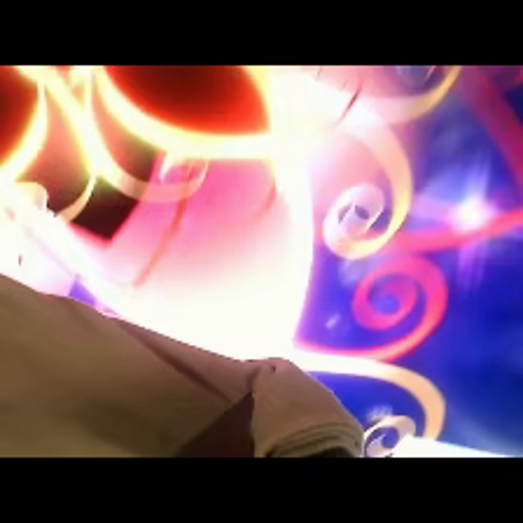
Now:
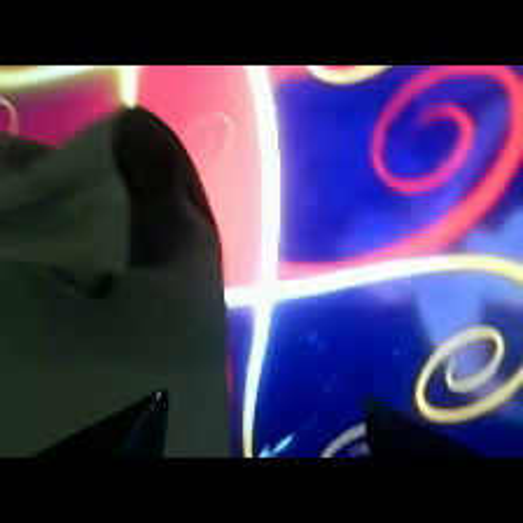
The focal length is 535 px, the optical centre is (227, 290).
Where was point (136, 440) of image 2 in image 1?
on the gripper
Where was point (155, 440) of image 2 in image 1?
on the gripper
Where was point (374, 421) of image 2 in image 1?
on the gripper
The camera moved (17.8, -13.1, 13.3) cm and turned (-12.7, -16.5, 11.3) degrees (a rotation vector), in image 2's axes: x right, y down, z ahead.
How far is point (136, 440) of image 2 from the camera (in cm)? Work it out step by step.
In image 1: it moves with the camera, so can't triangulate
Depth by eye ≈ 13.5 cm
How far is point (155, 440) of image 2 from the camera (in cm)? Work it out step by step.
In image 1: it moves with the camera, so can't triangulate
Depth by eye ≈ 15.1 cm
